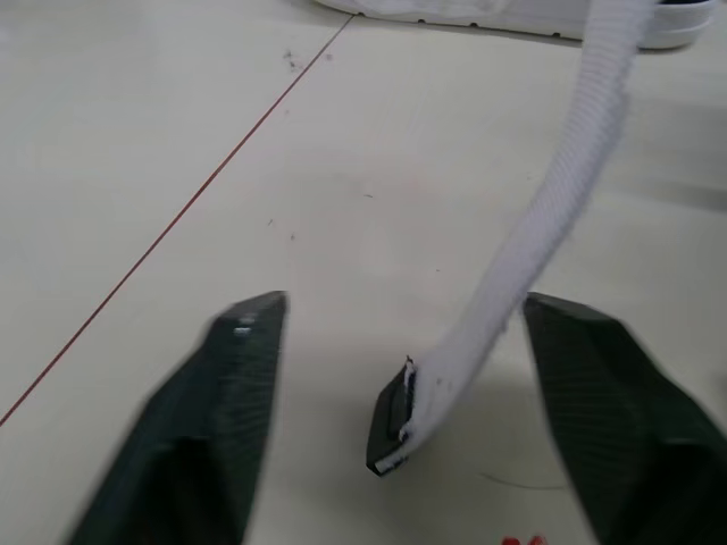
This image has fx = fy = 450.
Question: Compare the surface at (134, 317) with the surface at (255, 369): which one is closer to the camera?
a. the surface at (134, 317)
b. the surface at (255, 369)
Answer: b

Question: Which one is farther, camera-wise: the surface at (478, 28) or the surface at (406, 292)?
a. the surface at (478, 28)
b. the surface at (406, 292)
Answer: a

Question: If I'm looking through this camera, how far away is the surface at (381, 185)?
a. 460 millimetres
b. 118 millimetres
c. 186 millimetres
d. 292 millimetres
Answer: c

